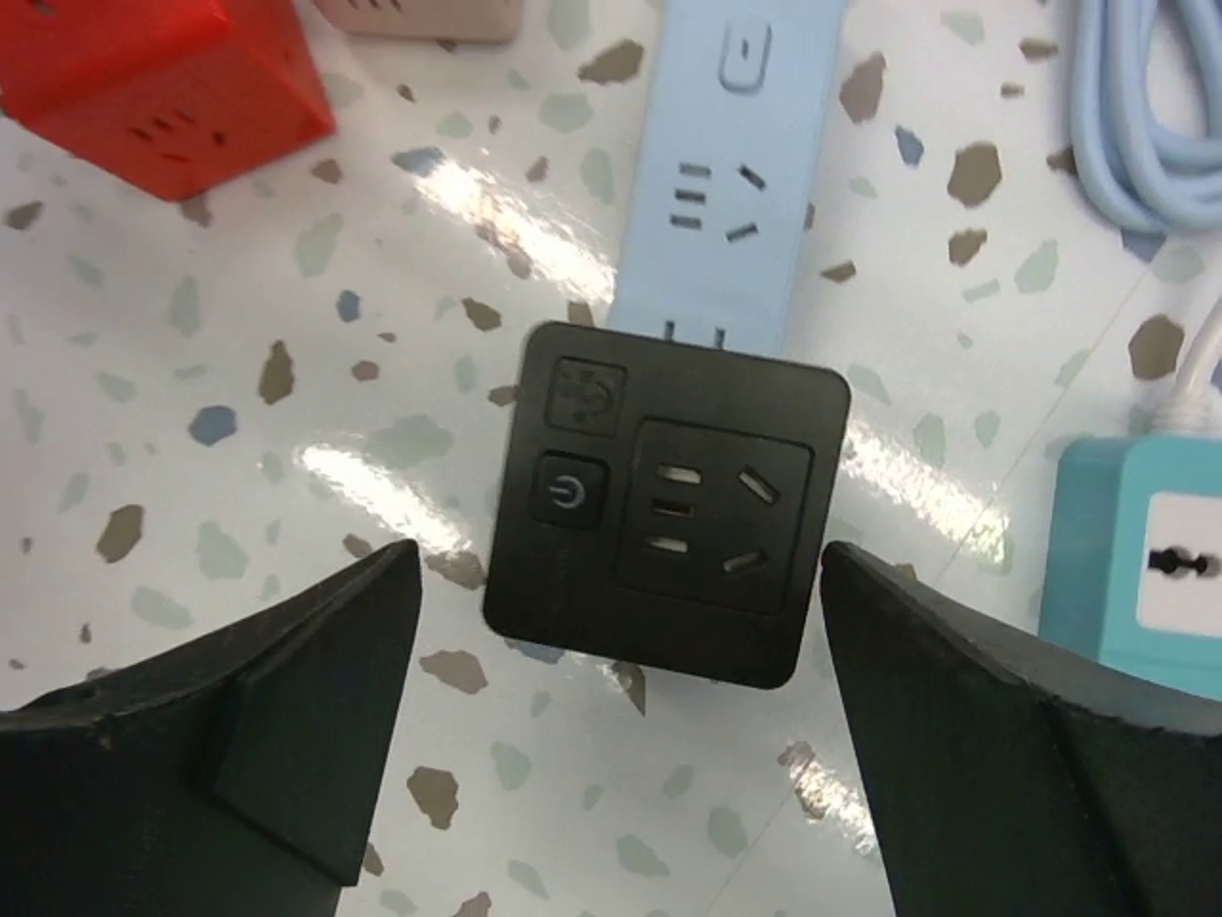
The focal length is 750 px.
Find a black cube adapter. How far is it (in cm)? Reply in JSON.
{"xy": [673, 467], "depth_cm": 15.7}
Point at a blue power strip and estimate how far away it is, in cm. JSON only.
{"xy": [745, 75], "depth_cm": 17.7}
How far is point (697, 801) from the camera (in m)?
0.220
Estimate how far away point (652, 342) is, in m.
0.157
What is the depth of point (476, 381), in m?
0.226
